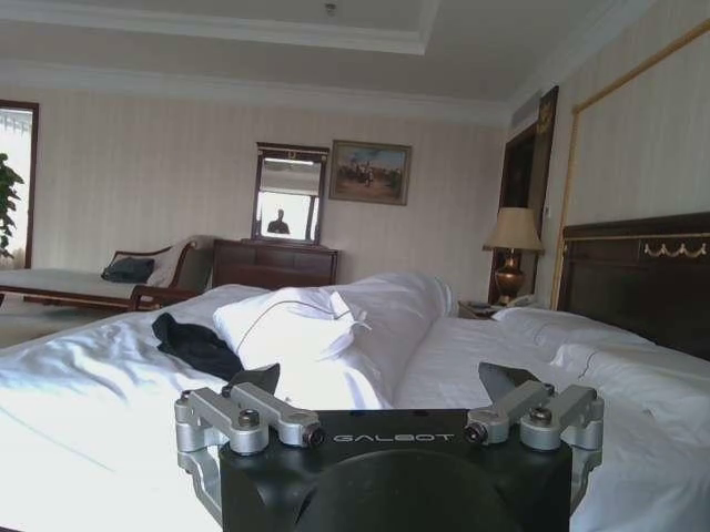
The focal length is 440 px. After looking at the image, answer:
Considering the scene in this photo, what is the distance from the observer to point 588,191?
2602 mm

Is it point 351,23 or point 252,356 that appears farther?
point 351,23

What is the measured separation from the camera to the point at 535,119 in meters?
3.672

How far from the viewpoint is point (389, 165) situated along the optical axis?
14.609 feet

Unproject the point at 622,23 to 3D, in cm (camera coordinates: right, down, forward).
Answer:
(147.4, -137.6, 240.2)

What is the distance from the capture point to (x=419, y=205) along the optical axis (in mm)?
4478

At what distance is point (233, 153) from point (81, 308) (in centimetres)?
223.0

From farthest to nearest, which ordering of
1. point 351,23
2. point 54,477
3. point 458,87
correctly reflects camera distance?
point 458,87 > point 351,23 > point 54,477

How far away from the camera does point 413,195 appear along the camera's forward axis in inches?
176.16

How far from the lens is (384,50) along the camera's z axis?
3433mm

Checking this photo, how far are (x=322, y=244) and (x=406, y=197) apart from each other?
98.8 cm

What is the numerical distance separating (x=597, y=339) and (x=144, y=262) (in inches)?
149.08

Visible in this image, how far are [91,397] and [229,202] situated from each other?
3.840 meters

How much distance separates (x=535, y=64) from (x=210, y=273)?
3488mm

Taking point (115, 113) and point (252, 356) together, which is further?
point (115, 113)

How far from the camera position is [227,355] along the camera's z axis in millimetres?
1046

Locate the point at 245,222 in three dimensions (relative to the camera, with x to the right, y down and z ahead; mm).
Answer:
(-1154, -514, 4531)

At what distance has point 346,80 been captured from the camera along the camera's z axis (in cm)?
414.6

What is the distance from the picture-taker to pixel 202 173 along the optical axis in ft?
14.810

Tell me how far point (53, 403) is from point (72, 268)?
14.594 feet

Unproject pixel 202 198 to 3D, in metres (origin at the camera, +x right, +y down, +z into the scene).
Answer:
(-1.606, -0.757, 4.529)

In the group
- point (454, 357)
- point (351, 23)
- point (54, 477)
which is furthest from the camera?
point (351, 23)

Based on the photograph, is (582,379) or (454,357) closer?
(582,379)
